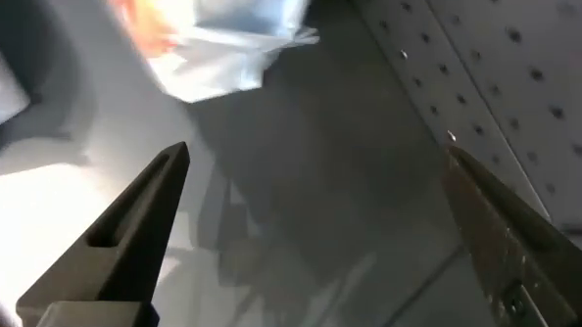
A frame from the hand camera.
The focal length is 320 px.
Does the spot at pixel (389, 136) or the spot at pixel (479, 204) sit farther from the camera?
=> spot at pixel (389, 136)
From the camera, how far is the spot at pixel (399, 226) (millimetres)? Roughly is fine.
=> 248
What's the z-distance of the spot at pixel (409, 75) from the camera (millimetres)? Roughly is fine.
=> 243
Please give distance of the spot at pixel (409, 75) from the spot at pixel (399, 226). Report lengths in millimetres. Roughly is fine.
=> 114
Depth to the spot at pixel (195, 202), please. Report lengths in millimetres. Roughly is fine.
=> 196
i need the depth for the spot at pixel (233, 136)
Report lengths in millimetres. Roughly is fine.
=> 209
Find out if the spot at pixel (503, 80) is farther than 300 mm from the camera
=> no
